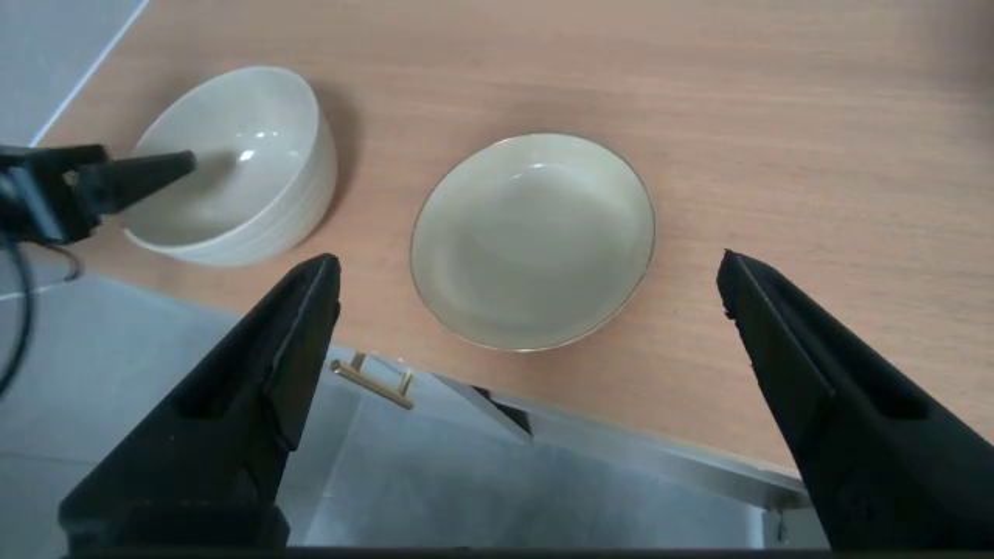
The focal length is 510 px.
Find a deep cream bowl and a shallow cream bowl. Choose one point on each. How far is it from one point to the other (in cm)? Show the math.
Deep cream bowl: pixel (233, 156), depth ~ 38.2 cm
Shallow cream bowl: pixel (533, 235), depth ~ 30.3 cm
Difference in the image plane ~ 23.1 cm
Depth difference = 38.2 - 30.3 = 7.9 cm
Straight-line distance = sqrt(difference in the image plane**2 + depth difference**2) = sqrt(23.1**2 + 7.9**2) = 24.4 cm
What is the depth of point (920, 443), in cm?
6.7
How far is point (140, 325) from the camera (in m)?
0.650
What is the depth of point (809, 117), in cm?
30.4
